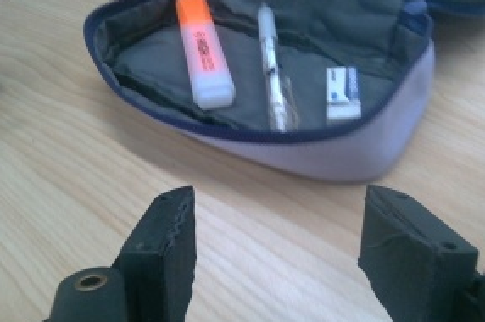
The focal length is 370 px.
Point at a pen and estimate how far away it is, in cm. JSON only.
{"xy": [272, 66], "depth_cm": 21.5}
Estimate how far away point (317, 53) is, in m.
0.245
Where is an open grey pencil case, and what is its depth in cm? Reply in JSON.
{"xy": [365, 156], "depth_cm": 16.8}
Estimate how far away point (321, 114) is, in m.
0.207
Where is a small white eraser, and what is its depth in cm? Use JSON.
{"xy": [343, 85], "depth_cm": 20.5}
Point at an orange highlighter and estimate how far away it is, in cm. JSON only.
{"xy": [204, 49], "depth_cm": 23.6}
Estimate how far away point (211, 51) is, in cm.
23.5
